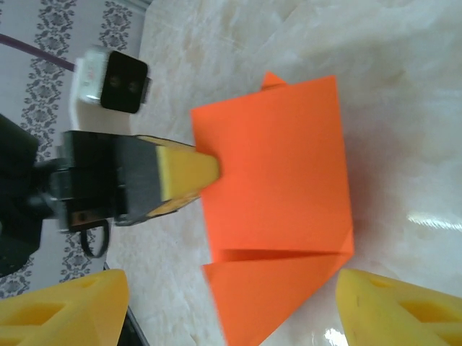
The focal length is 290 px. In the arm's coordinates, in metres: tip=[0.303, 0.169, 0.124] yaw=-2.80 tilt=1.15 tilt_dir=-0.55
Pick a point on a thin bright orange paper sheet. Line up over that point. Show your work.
Thin bright orange paper sheet: pixel (278, 213)
Going straight down, the gripper lands at: (401, 278)
Gap right in the image: about -0.030 m
Gap up in the image: about 0.035 m
Image right, in the arm's axes = (cos(yaw), sin(yaw)) = (cos(-2.80), sin(-2.80)) = (-0.942, -0.335)
Image up, in the arm's axes = (-sin(yaw), cos(yaw)) = (0.335, -0.942)
Move = gap right * image right + gap up * image up = -0.030 * (-0.942, -0.335) + 0.035 * (0.335, -0.942) = (0.040, -0.023) m
New position = tip + move = (0.303, 0.169) + (0.040, -0.023) = (0.343, 0.146) m
Distance to move = sqrt(0.040^2 + (-0.023)^2) = 0.046 m
Lined up already (within 0.02 m)? 0.046 >= 0.02, so no
